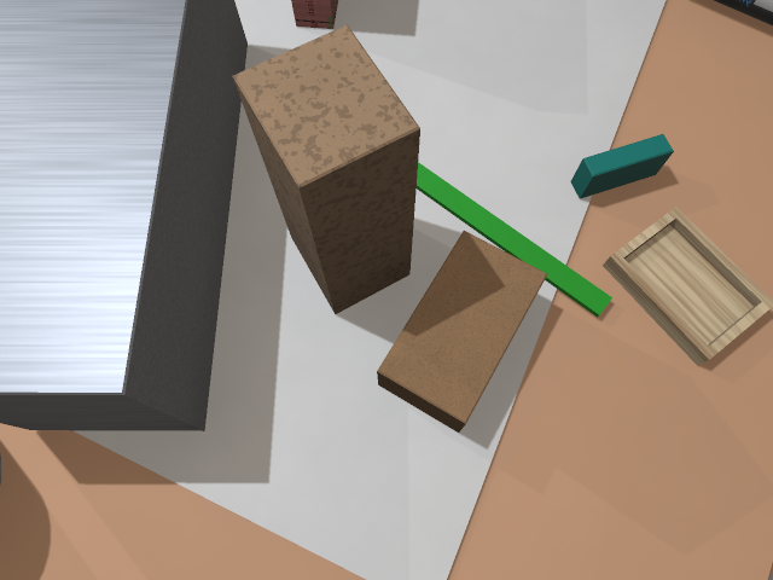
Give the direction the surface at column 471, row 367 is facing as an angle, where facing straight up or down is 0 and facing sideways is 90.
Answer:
0°
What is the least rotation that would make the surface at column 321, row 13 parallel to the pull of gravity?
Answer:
0°
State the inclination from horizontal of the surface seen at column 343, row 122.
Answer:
0°
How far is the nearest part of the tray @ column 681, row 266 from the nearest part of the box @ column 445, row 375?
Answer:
46 mm
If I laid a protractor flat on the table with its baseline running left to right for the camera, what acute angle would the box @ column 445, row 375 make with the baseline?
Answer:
59°
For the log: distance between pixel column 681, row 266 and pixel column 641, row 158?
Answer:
64 mm
